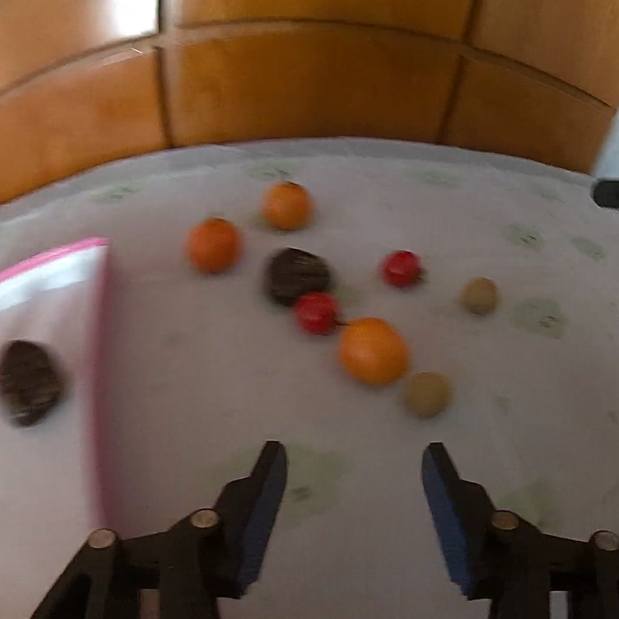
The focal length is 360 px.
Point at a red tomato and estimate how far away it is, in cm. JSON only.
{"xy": [402, 271], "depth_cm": 24.0}
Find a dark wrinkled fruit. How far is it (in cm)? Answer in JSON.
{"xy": [295, 274], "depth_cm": 21.5}
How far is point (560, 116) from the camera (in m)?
0.442
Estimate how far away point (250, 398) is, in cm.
18.4
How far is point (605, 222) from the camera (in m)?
0.417
